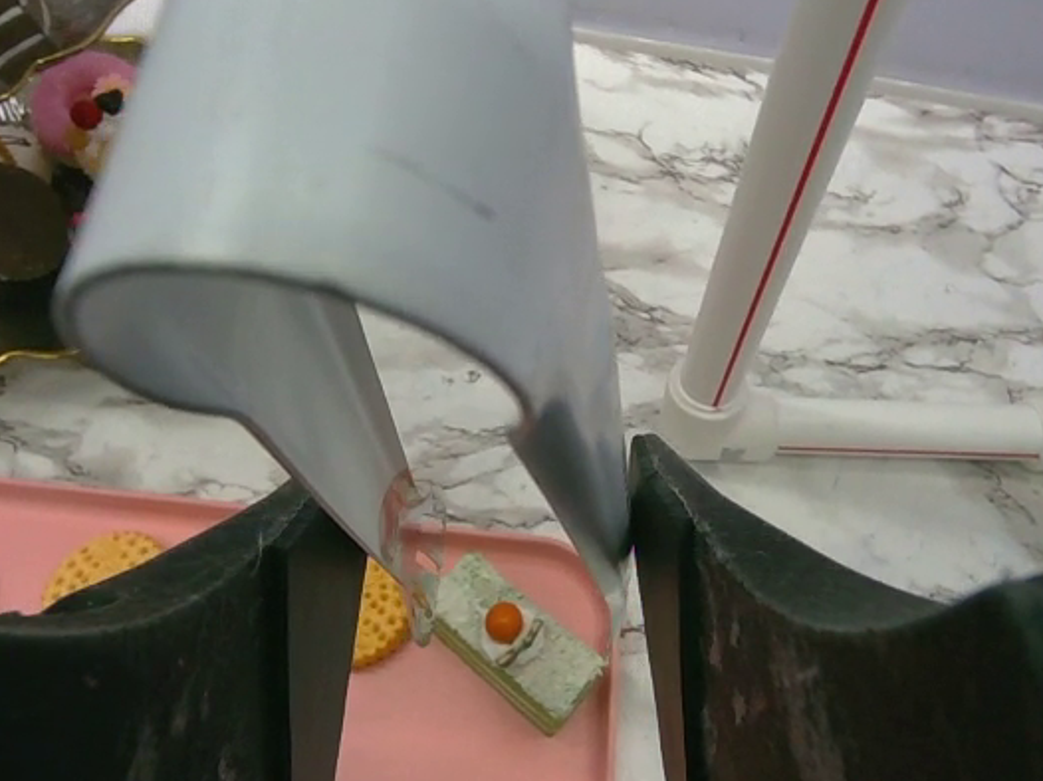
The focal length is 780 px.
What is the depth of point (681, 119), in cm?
49.8
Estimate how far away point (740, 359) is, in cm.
28.8
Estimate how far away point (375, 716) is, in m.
0.289
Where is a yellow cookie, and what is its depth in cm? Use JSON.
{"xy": [112, 554], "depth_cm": 31.3}
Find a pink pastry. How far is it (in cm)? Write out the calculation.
Position in the image: (68, 84)
Edges: (39, 137), (106, 53)
Apparent size = sqrt((106 - 39)**2 + (137 - 53)**2) = 107 px
Physical size ~ 5.9 cm
Distance = focal length * physical size / apparent size = 780 * 5.9 / 107 = 43.0 cm
